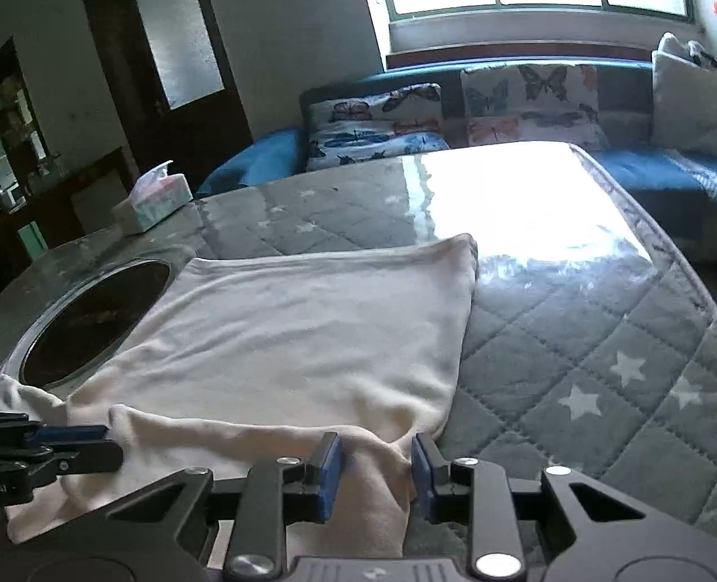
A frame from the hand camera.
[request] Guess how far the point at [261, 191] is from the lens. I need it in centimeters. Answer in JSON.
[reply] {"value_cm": 61.1}
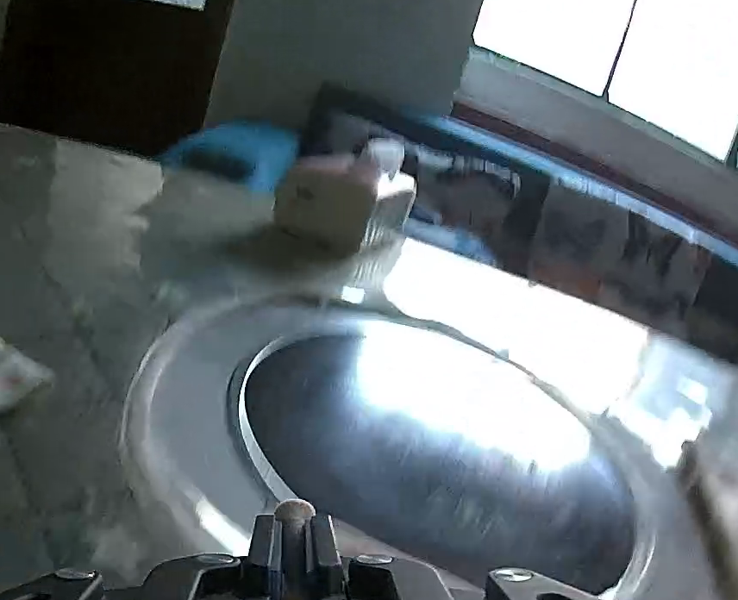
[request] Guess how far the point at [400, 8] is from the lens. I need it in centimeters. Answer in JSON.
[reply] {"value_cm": 187.9}
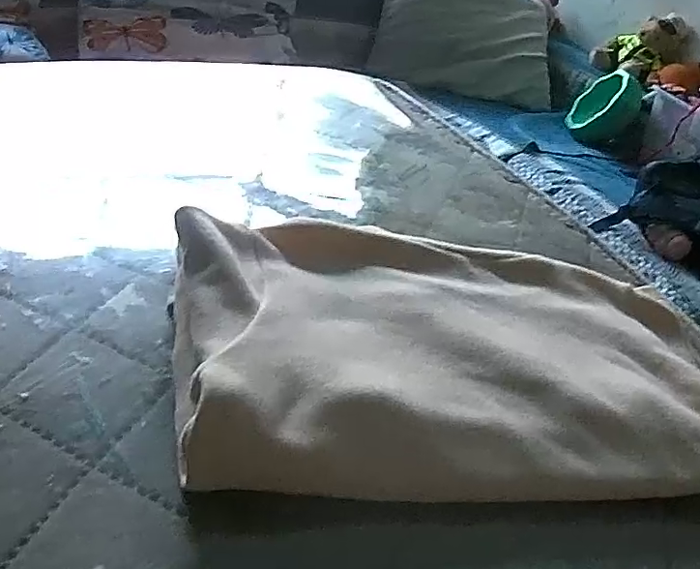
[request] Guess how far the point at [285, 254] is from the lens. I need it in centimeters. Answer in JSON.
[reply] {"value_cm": 33.6}
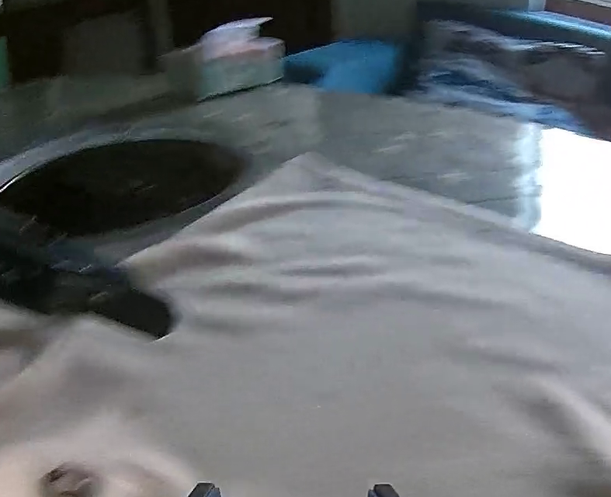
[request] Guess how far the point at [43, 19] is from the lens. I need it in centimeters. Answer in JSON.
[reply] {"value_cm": 268.9}
